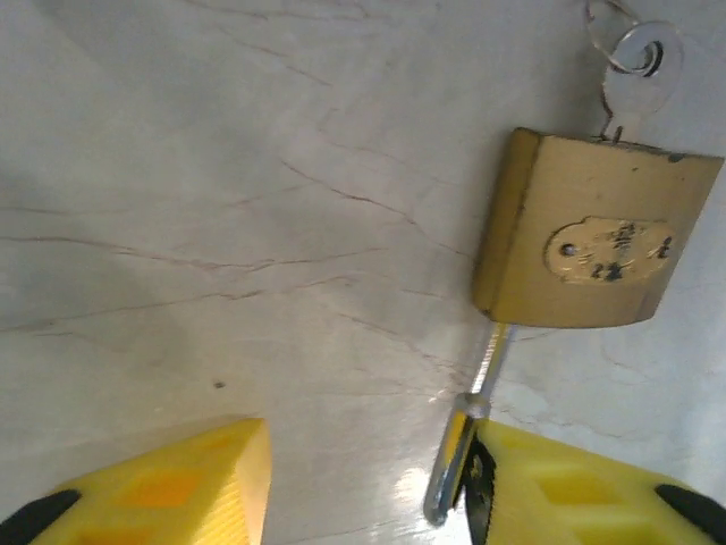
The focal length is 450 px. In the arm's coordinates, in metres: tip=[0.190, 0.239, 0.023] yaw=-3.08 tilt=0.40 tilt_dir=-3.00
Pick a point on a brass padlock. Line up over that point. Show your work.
Brass padlock: pixel (590, 233)
Going straight down, the gripper lands at: (343, 404)
Offset right in the image ≈ 0.048 m
Offset up in the image ≈ 0.040 m
Image right, in the arm's axes = (cos(yaw), sin(yaw)) = (cos(-3.08), sin(-3.08)) = (-0.998, -0.062)
Image up, in the arm's axes = (-sin(yaw), cos(yaw)) = (0.062, -0.998)
Move = offset right × image right + offset up × image up = 0.048 × (-0.998, -0.062) + 0.040 × (0.062, -0.998) = (-0.045, -0.043) m
Target = tip + move = (0.190, 0.239) + (-0.045, -0.043) = (0.145, 0.196) m
Distance to move = √((-0.045)² + (-0.043)²) = 0.062 m
Lined up to begin with (within 0.02 m)? 0.062 ≥ 0.02, so no
